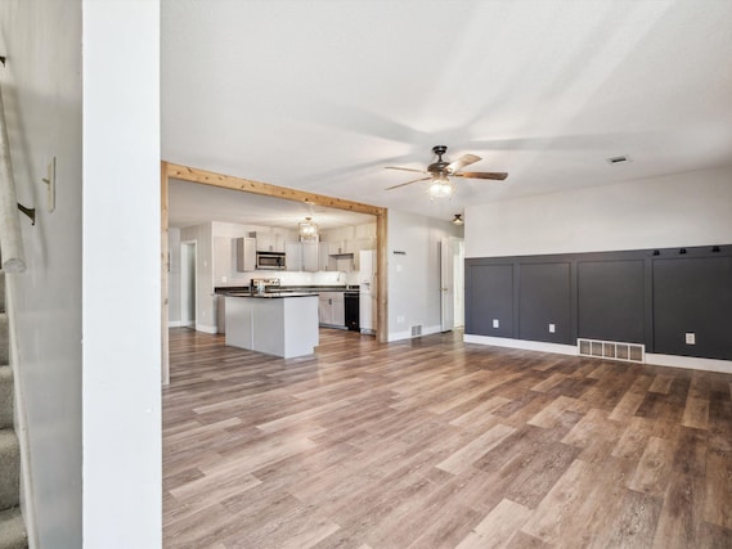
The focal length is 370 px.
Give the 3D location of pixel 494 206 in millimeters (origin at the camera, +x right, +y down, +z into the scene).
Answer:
(2326, -1231, 6622)

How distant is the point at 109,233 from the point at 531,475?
251 cm

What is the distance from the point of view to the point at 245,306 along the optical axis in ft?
20.5

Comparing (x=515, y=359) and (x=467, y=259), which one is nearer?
(x=515, y=359)

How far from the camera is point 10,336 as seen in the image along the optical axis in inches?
59.0

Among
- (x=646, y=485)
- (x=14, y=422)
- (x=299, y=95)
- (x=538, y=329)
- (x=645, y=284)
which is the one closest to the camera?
(x=14, y=422)

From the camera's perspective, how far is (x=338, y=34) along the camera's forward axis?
84.9 inches

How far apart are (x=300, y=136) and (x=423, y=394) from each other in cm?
284

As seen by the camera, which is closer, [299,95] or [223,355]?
[299,95]

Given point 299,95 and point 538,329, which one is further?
point 538,329

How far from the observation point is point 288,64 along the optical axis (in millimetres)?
2460

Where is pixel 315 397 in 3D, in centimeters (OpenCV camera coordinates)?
(-49, 122, 370)

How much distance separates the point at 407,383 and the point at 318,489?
2.17 m

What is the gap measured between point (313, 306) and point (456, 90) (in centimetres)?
388

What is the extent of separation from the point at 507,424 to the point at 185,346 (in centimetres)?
559

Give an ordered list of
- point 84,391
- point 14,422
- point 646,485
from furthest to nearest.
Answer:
1. point 646,485
2. point 14,422
3. point 84,391

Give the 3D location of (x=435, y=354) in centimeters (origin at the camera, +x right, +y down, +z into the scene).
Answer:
(110, 126, 583)

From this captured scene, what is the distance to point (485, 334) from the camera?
264 inches

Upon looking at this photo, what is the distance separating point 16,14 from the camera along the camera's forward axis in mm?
1630

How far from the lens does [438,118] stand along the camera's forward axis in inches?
124

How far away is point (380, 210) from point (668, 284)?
4551 millimetres

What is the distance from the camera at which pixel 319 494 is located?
2080 millimetres

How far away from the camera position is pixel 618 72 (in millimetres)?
2442
